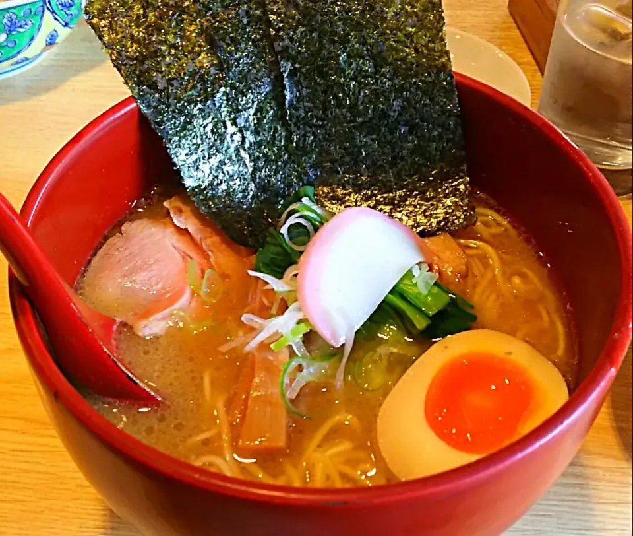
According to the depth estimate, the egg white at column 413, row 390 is 0.303 meters from the camera.
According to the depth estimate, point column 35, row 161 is 0.407 meters from the camera.
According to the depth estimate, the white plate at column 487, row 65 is 0.451 meters from the camera.
